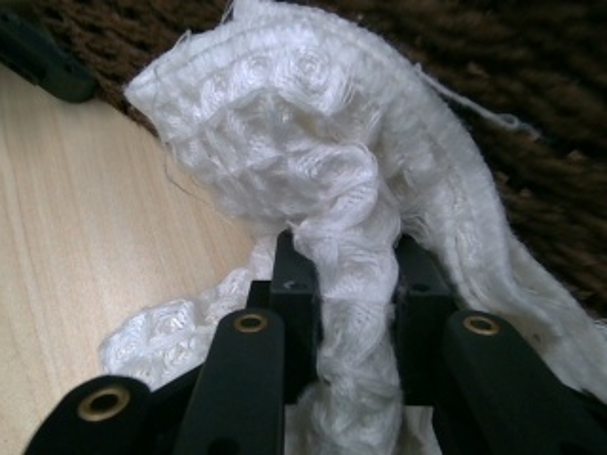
Which sits in front relative to the camera, pixel <27, 158> or pixel <452, 61>?
Pixel <452, 61>.
From this vantage point, how far off is pixel <23, 251>?
158 mm.
Pixel <162, 209> farther than pixel <406, 190> by?
84 mm.
Distance of pixel <406, 190> relative to pixel <452, 61>?
26 mm.
What's the distance to pixel <478, 325> from the camera position?
70 mm.
Guess how far pixel <171, 230> is from the lens.
164 mm.
